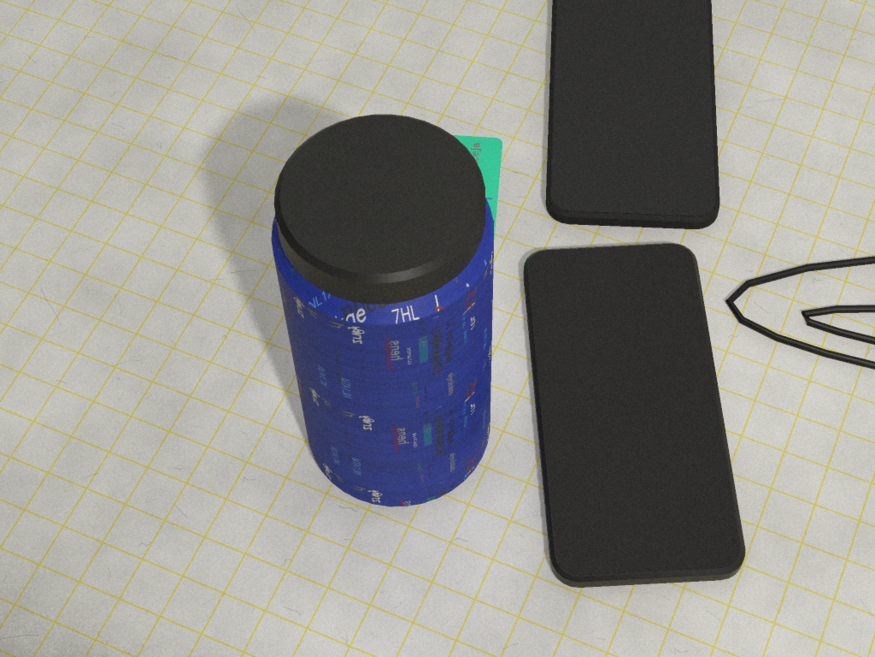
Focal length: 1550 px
How far does the jar at 388,304 lie from the point of view of this shot? 46.2 cm
From the camera, how far is the surface at 557,477? 57.1 cm
As seen in the photo, which lies farther from the camera: the phone at 630,418 or the surface at 664,6? the surface at 664,6
I'd like the distance from the camera to the surface at 654,401. 58.8 cm
Tell me the distance from the camera to the surface at 583,494. 56.7 cm
What's the z-distance of the surface at 630,57 from the camera? 68.1 cm
